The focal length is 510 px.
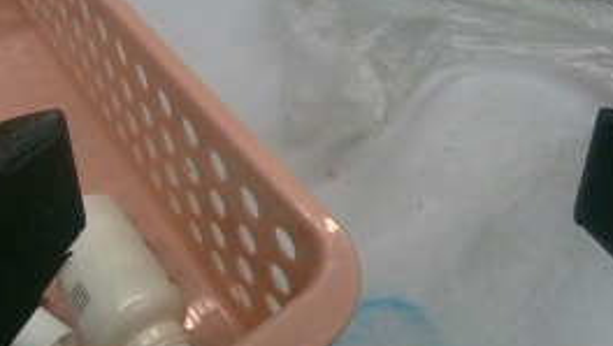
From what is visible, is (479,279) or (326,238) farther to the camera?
(479,279)

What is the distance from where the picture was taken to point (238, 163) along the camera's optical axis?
0.12 meters

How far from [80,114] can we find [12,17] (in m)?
0.09

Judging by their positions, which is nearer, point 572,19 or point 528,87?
point 528,87

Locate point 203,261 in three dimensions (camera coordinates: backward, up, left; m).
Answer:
(-0.182, -0.032, 0.037)

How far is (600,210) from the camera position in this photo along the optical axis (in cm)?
7.8

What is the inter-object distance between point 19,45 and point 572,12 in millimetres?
338

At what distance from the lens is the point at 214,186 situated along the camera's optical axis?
0.467 ft

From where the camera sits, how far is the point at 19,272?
6.8 centimetres

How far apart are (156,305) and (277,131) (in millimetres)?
115

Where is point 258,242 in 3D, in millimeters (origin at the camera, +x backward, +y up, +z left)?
(-132, -18, 12)

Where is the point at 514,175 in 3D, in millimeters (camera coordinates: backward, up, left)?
(-234, -1, -96)

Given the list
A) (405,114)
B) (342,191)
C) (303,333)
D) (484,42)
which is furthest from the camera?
(484,42)

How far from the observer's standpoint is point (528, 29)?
31.4cm

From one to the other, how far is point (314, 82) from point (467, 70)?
0.289 feet

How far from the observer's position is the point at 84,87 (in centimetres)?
22.4

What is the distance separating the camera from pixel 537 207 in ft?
0.73

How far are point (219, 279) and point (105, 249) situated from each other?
3.9 cm

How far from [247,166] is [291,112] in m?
0.13

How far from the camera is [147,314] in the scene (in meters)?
0.15

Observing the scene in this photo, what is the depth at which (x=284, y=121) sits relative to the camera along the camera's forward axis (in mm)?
247

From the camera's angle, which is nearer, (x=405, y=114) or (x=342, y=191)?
(x=342, y=191)

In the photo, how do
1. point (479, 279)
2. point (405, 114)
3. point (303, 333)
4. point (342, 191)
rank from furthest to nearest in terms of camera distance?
point (405, 114), point (342, 191), point (479, 279), point (303, 333)
